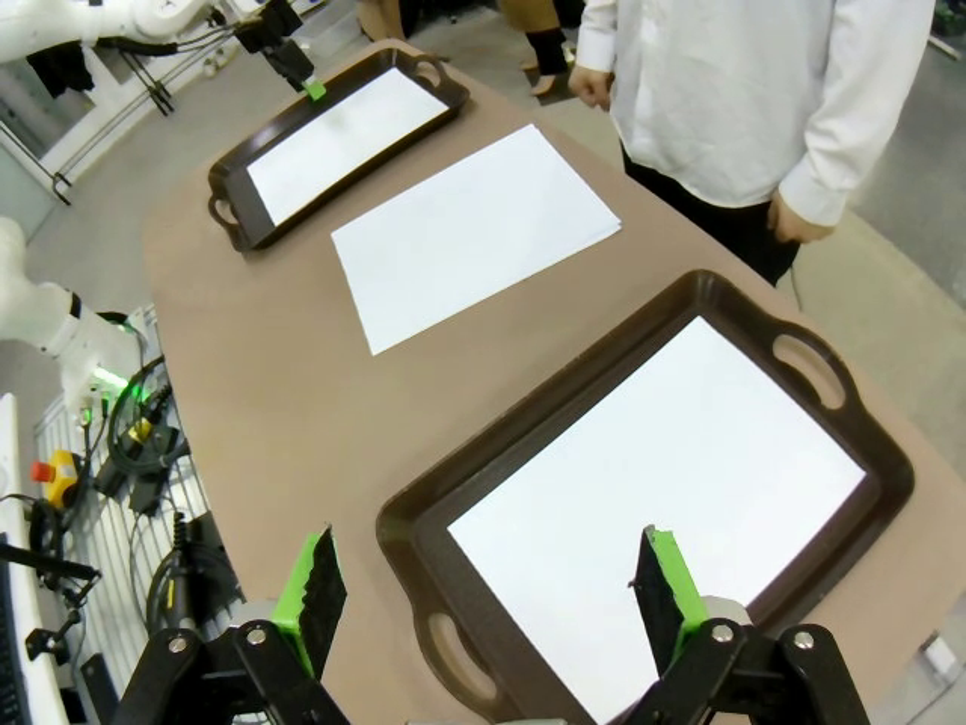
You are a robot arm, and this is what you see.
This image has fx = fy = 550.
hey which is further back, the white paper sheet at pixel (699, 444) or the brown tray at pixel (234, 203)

the brown tray

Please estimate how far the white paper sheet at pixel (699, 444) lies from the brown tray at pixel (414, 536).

10.1 in

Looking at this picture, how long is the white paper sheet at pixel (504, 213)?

11.7 in

